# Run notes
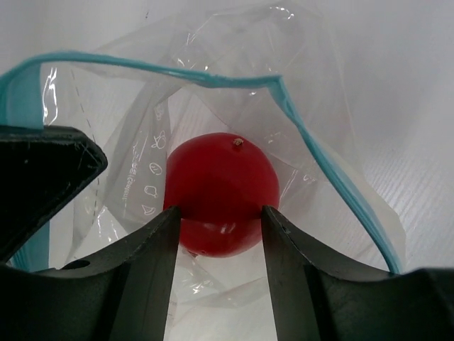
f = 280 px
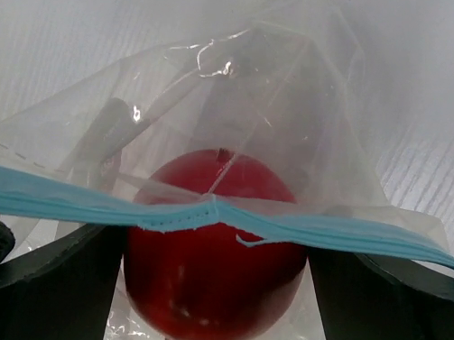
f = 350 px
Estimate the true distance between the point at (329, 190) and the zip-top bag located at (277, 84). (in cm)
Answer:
5.6cm
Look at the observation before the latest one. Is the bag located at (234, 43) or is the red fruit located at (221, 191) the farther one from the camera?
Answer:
the bag
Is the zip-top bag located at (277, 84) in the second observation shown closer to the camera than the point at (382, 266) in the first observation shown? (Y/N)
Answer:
Y
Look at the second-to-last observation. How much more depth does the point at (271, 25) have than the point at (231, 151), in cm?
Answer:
4.6cm
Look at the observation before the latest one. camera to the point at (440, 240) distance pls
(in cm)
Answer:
18.4cm
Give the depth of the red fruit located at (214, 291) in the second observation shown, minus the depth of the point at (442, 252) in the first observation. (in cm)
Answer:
-7.4cm
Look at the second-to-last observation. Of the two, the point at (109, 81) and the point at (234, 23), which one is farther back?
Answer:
the point at (109, 81)
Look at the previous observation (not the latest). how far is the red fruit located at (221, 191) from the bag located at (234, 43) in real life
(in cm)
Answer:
12.0cm
